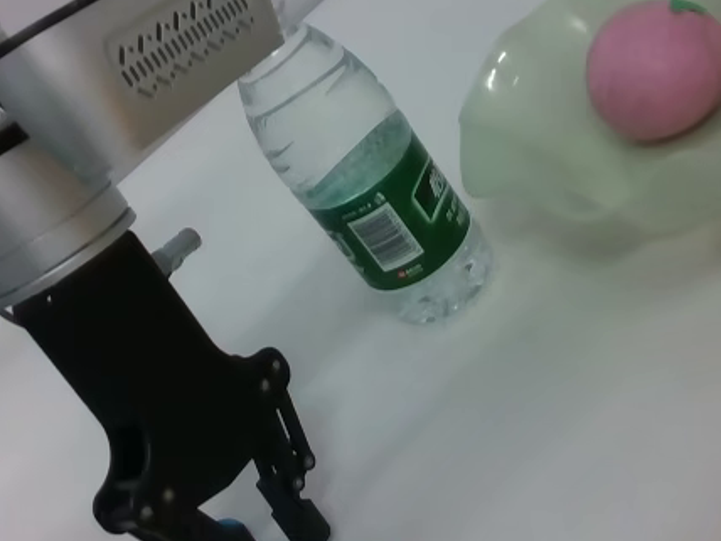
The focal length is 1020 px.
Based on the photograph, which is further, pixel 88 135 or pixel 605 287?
pixel 605 287

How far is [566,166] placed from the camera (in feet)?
1.591

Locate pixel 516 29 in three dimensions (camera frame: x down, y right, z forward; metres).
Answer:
(-0.123, 0.079, 0.517)

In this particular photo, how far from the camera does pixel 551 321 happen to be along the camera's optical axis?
433mm

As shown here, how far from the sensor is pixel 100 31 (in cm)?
28.4

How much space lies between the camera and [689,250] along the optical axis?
0.415 m

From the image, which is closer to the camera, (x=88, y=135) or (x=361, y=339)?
(x=88, y=135)

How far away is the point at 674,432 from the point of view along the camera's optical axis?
355mm

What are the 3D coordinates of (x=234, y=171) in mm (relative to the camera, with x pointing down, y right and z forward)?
(-72, -90, 740)

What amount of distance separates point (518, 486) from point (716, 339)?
3.61 inches

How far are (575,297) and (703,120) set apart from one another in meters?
0.105

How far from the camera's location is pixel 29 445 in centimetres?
61.5

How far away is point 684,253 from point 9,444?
0.422m

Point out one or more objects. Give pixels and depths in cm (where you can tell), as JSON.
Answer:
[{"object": "pale green fruit plate", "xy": [533, 150], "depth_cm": 48.7}, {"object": "clear water bottle", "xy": [361, 186]}, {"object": "pink peach", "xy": [662, 69], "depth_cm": 44.0}]

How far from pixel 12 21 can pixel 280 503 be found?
547mm

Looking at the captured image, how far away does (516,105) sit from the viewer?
50.3 cm

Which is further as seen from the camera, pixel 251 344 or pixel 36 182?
pixel 251 344

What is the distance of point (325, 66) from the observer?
416 mm
